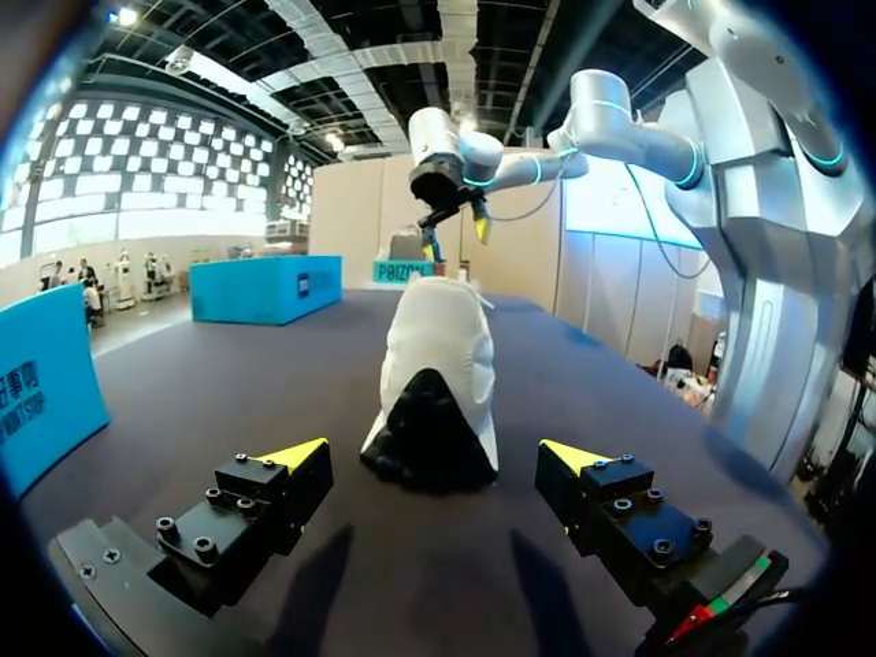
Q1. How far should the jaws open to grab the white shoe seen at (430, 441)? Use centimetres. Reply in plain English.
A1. Width-wise, the white shoe seen at (430, 441) comes in at 6.4 cm.

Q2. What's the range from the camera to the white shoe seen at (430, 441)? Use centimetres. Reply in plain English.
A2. The white shoe seen at (430, 441) has a depth from the camera of 15.1 cm.

